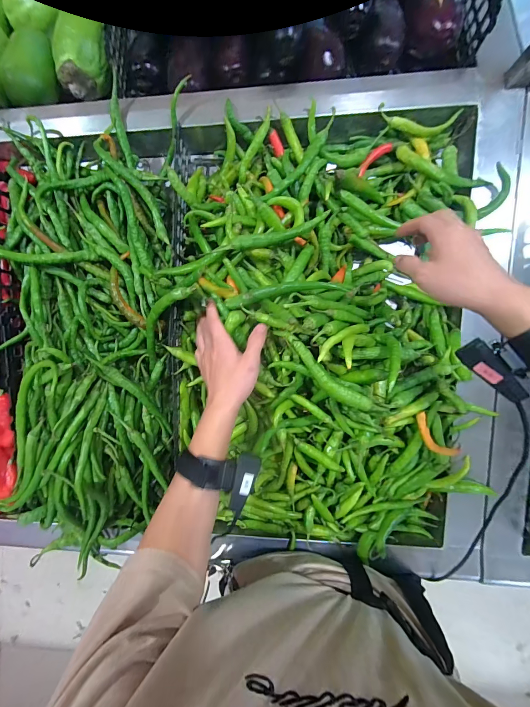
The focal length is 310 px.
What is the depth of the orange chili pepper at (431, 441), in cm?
46.3
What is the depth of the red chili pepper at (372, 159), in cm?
49.6
